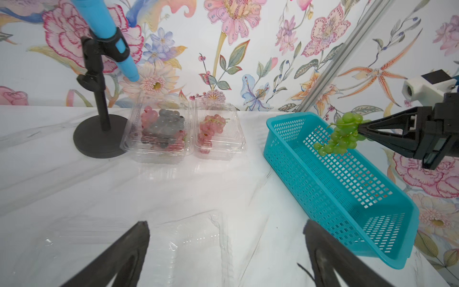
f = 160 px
Question: how far is the dark-grape clamshell @ <159, 131> away from the gripper tips
A: 3 inches
B: 6 inches
C: 11 inches
Answer: C

Question: Relative to the claw's center line in the wrist camera, how far up or down is the open clamshell @ <174, 243>?
A: down by 7 inches
B: up by 7 inches
Answer: A

Question: Teleop check — nudging the hand 9 inches forward, would it still be short of the open clamshell @ <174, 243>?
A: No
B: Yes
Answer: A

Question: From the jaws, how far left or right is the black stand @ <99, 138>?
A: left by 10 inches
B: right by 10 inches
Answer: A

